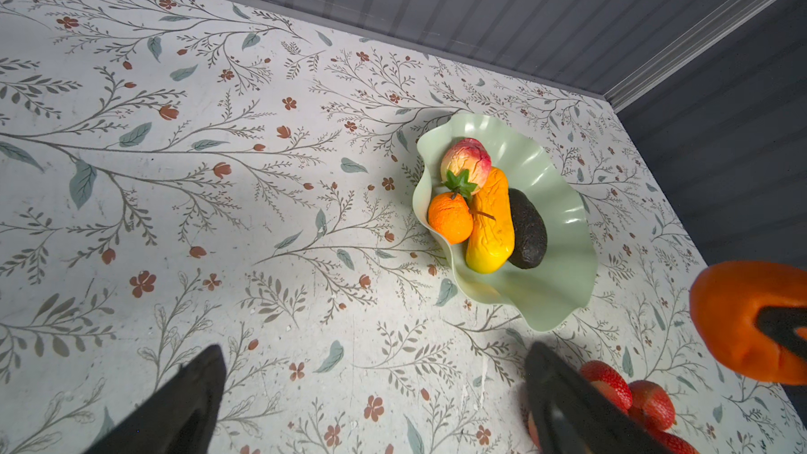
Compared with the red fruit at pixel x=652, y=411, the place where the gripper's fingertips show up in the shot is higher.
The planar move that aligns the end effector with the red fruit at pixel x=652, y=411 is 24.3 centimetres right and 19.4 centimetres down.
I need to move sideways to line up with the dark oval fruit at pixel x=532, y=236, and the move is 17.1 centimetres right.
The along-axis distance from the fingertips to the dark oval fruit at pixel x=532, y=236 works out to 20.4 centimetres.
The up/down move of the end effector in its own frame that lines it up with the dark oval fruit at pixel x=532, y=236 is 10.3 centimetres down.
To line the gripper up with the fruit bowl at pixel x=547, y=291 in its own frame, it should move 18.2 centimetres right and 14.6 centimetres down.
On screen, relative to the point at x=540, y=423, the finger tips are higher.
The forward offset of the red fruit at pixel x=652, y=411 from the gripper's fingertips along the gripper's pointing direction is 9.0 centimetres.
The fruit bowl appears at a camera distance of 31.7 centimetres.
